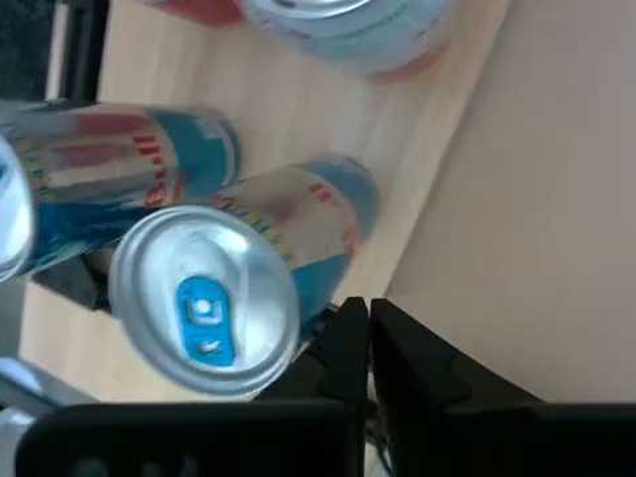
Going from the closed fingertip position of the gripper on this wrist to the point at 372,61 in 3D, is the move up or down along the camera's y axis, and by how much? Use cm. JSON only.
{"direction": "up", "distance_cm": 8.4}

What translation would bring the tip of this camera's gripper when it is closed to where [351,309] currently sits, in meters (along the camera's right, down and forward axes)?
(-0.005, -0.004, -0.012)

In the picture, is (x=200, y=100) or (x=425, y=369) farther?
(x=200, y=100)

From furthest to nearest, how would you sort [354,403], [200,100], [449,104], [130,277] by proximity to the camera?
1. [200,100]
2. [449,104]
3. [130,277]
4. [354,403]

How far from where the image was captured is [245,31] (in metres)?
0.231

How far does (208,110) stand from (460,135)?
0.147 meters

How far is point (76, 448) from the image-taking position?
36mm

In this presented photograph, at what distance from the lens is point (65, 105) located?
0.152 m

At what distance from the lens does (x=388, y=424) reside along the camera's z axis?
0.274 feet

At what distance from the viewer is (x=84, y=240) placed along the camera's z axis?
0.465ft

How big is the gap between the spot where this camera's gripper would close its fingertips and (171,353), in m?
0.056

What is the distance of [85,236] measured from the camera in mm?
141

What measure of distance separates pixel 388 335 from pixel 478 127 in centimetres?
20.6

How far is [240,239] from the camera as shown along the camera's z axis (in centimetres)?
11.0

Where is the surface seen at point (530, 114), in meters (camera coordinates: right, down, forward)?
(0.122, -0.071, 0.242)

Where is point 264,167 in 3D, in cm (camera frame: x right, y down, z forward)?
(-3.1, -4.0, 24.6)

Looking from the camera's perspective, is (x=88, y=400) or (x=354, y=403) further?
(x=88, y=400)

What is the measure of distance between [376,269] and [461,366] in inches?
6.73

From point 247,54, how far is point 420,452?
8.68 inches

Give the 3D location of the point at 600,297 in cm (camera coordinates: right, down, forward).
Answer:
(17.4, 3.6, 25.7)

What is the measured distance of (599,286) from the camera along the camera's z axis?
256mm

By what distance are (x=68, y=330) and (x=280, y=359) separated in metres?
0.303

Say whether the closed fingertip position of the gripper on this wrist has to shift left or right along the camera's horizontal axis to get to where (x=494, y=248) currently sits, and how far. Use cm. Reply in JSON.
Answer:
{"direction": "right", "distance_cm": 9.9}

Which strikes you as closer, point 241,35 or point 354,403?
point 354,403

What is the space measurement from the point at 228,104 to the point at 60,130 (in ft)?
0.394

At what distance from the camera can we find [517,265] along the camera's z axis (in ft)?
0.874

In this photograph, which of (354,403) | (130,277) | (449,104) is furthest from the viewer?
(449,104)
